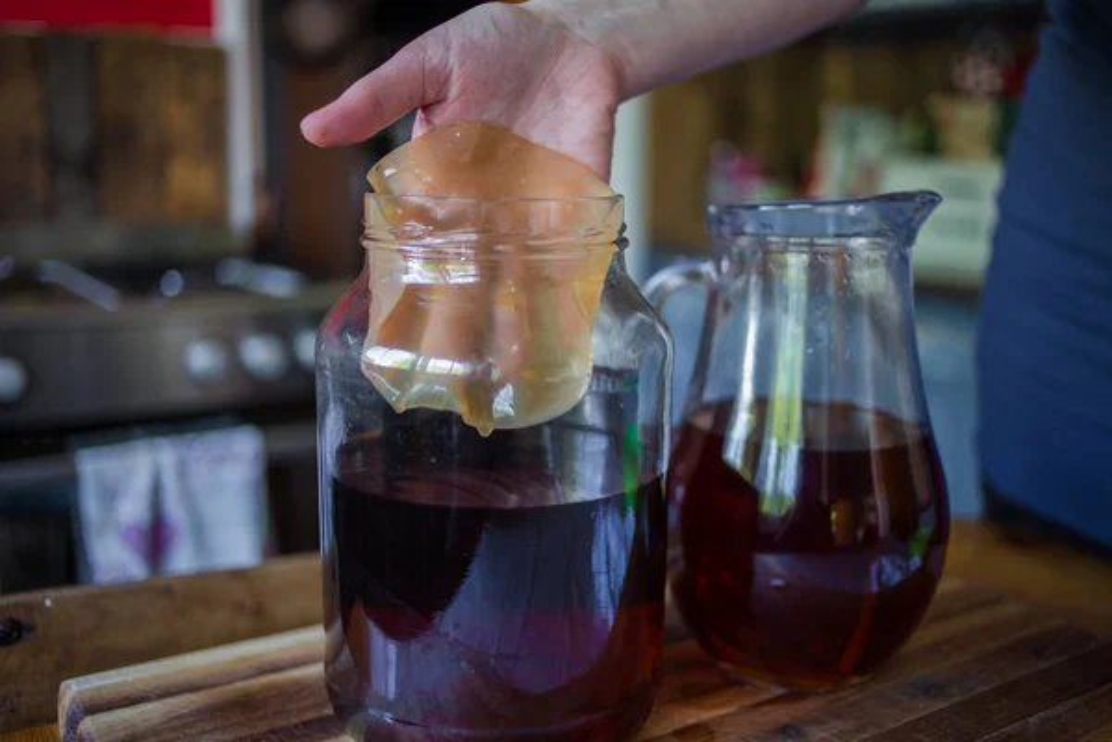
**Work out how far the glass pitcher at (x=807, y=446) is from the jar rim at (x=492, y=223).
(1) 19mm
(2) 41mm
(3) 88mm
(4) 192mm**
4

**Do you think the white cloth at (x=173, y=505) or the glass pitcher at (x=807, y=446) is closer to the camera?
(1) the white cloth
(2) the glass pitcher**
2

**Tell me which of the jar rim at (x=492, y=223) and the spot at (x=618, y=21) sits nearer to the lens.
(1) the spot at (x=618, y=21)
(2) the jar rim at (x=492, y=223)**
2

**What's the length of the vector from the white cloth at (x=173, y=505) to the spot at (x=189, y=370)?
(1) 334mm
(2) 164mm
(3) 40mm
(4) 81mm**
2

**Find how much deeper the spot at (x=189, y=370) is than the spot at (x=521, y=88) in this image.
(1) 1129mm
(2) 764mm**
1

**how far away is the spot at (x=529, y=56) from the camera in this shot
(1) 417mm
(2) 813mm**
2

